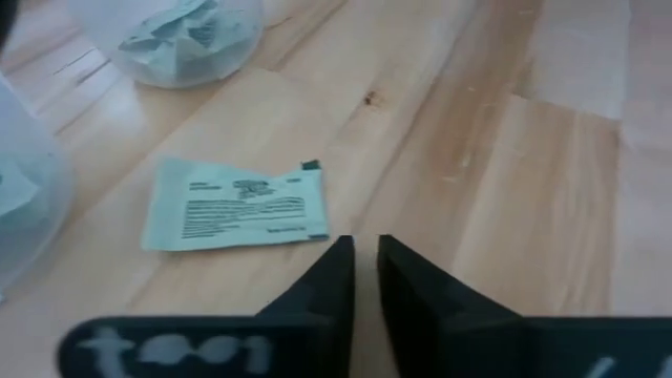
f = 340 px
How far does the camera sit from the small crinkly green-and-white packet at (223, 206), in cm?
12.3 cm
